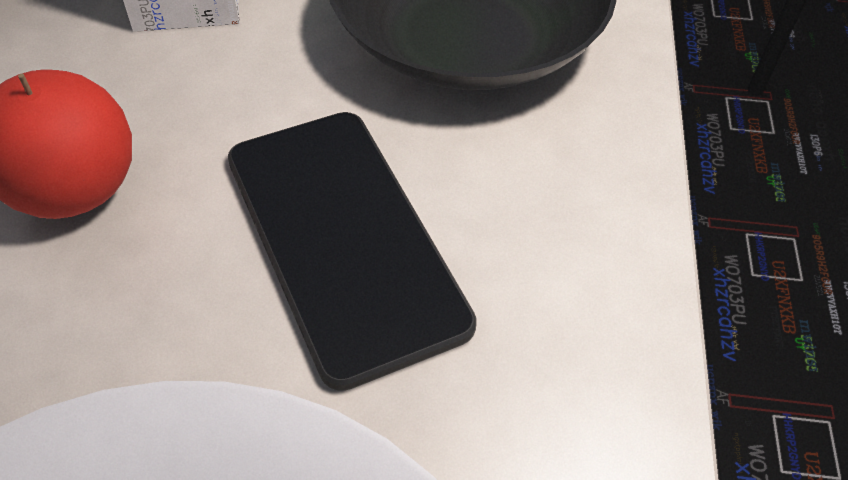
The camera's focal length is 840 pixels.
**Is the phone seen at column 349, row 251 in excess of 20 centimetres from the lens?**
yes

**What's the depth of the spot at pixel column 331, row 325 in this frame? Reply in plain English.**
The depth of the spot at pixel column 331, row 325 is 36.2 centimetres.

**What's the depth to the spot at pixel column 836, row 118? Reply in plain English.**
From where the picture was taken, the spot at pixel column 836, row 118 is about 146.9 centimetres away.

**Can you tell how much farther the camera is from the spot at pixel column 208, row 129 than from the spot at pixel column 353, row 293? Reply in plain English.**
Subtracting the depth of the spot at pixel column 353, row 293 from that of the spot at pixel column 208, row 129 gives 7.0 centimetres.

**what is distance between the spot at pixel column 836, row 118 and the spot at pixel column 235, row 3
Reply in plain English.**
distance from the spot at pixel column 836, row 118 to the spot at pixel column 235, row 3 is roughly 129.4 centimetres

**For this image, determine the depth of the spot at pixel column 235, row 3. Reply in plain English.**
The depth of the spot at pixel column 235, row 3 is 48.3 centimetres.

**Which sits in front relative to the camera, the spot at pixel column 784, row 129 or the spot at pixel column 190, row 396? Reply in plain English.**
Depth-wise, of the spot at pixel column 784, row 129 and the spot at pixel column 190, row 396, the nearer is the spot at pixel column 190, row 396.

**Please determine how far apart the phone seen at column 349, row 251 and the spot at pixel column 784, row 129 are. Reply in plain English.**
The spot at pixel column 784, row 129 lies at a distance from the phone seen at column 349, row 251 of about 126.6 centimetres.

